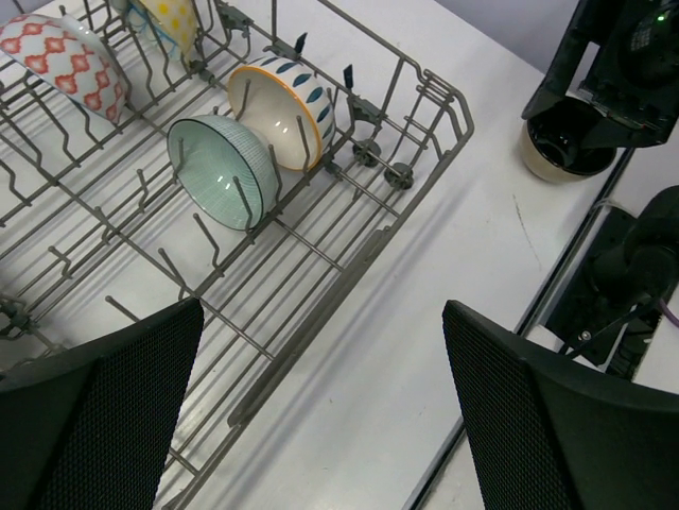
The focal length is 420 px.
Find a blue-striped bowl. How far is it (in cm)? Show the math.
Pixel: (283, 90)
Endpoints: (246, 65), (325, 148)
Apparent span = √((325 - 246)² + (148 - 65)²) = 115 px
True span ≈ 9.8 cm
Distance from the camera = focal length × true span / apparent span = 420 × 9.8 / 115 = 35.8 cm
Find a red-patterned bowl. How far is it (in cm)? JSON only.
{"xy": [62, 53], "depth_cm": 34.6}
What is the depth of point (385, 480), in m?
0.381
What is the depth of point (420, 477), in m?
0.386
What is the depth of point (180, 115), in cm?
46.9
